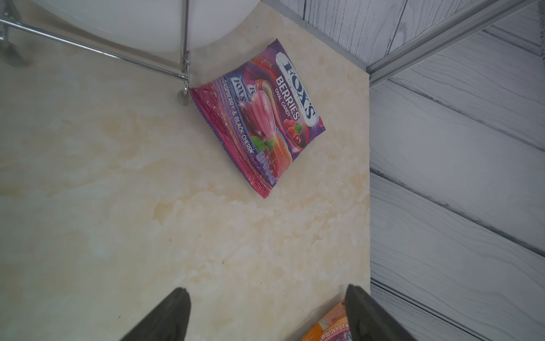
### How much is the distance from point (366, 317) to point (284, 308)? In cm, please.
Close to 21.3 cm.

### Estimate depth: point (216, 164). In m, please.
Close to 0.222 m.

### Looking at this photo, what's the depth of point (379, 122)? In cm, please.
Depth: 42.9 cm.

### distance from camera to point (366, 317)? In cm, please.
I'd estimate 7.4 cm.

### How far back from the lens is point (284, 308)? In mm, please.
Estimated at 256 mm.

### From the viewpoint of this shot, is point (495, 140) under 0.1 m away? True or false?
False.

